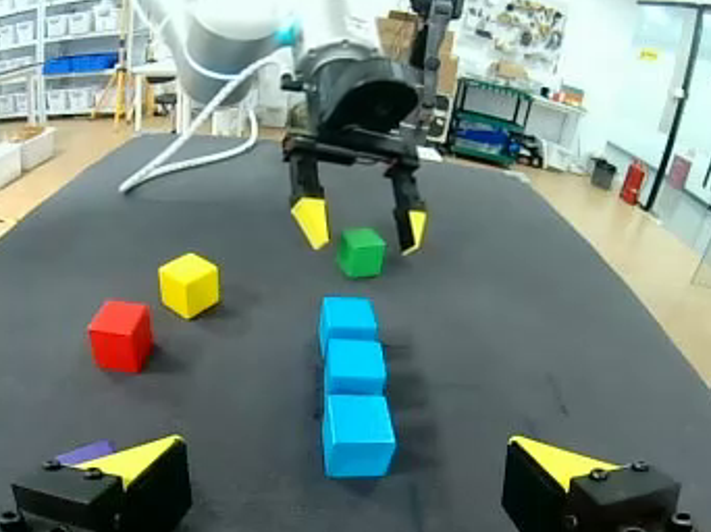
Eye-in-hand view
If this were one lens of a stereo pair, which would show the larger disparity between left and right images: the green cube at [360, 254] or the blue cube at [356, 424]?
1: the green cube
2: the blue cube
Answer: 2
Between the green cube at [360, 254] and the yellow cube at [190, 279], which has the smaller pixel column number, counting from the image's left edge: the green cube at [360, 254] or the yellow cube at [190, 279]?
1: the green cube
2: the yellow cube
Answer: 2
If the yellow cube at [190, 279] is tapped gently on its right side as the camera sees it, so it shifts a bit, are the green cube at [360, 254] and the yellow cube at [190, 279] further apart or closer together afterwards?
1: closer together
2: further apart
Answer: 2
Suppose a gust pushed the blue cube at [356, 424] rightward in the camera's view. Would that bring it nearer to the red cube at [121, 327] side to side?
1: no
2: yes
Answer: 1
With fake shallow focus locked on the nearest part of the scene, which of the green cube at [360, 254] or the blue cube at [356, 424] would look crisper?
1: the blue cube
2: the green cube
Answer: 1
